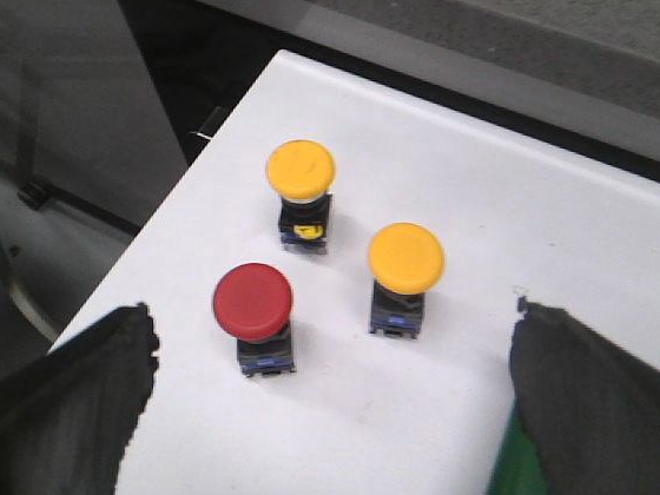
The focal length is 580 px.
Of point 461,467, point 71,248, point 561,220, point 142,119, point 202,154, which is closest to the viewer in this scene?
point 461,467

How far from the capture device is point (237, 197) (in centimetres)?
38.9

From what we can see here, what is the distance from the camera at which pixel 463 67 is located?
0.388m

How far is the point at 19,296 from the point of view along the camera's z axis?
79.4cm

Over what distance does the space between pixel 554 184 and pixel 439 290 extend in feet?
0.373

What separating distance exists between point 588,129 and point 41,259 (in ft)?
3.668

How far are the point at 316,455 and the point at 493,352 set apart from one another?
0.375 feet

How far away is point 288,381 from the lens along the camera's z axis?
13.06 inches

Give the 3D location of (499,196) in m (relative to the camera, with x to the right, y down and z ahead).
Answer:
(0.113, -0.034, 0.384)

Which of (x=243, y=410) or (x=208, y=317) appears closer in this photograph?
(x=243, y=410)

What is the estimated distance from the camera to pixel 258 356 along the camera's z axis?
11.84 inches

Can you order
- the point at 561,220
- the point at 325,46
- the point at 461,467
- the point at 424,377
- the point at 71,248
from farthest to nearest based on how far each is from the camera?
the point at 71,248 > the point at 325,46 > the point at 561,220 > the point at 424,377 > the point at 461,467

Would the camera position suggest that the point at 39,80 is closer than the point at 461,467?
No

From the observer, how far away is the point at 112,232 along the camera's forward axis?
122.2 cm

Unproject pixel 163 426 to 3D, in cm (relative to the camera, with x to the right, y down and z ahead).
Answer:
(-9.0, 9.6, 32.2)

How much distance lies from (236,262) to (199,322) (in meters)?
0.043

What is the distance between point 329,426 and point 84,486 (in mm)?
244

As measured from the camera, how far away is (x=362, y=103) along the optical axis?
1.398 ft

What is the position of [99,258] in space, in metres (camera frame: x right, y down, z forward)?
(-0.471, 0.022, 1.197)

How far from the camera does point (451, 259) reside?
0.364m

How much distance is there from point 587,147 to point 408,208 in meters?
0.136

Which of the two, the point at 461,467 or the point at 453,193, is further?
the point at 453,193

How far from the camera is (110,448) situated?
9.4 centimetres
